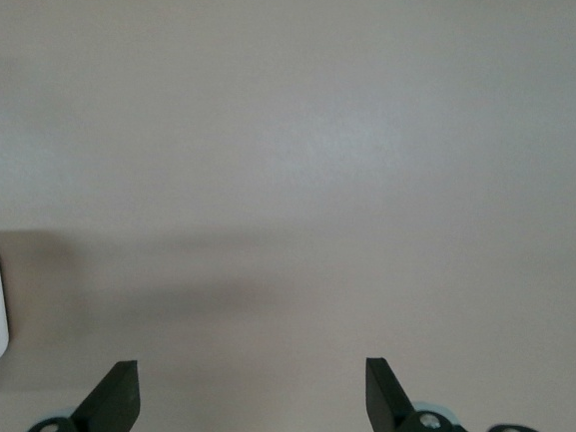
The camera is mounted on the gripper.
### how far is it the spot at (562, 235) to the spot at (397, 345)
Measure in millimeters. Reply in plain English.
A straight line from the spot at (562, 235) to the spot at (397, 345) would be 296mm long.

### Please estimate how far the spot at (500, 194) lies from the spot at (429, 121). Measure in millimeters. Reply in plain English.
The segment joining the spot at (500, 194) and the spot at (429, 121) has a length of 152mm.

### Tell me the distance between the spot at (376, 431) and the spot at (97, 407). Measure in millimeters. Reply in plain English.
Measured point to point, the spot at (376, 431) and the spot at (97, 407) are 104mm apart.

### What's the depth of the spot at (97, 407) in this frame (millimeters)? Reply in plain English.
The spot at (97, 407) has a depth from the camera of 119mm.

